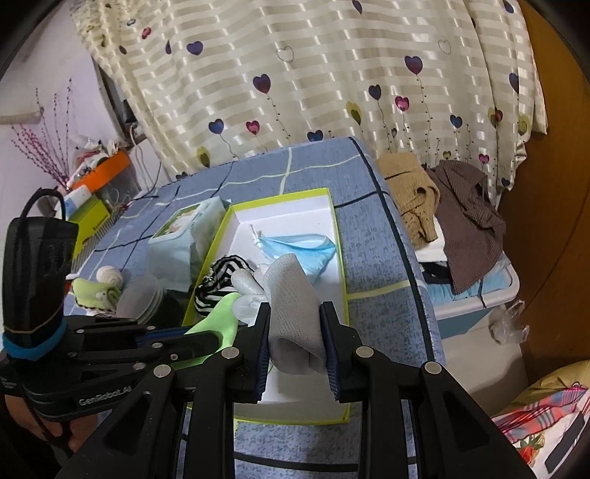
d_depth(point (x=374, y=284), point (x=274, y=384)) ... 0.046 m
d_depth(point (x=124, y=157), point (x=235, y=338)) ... 0.589 m
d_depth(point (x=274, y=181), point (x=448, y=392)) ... 0.390 m
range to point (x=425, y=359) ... 0.144 m
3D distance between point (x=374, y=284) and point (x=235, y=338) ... 0.162 m
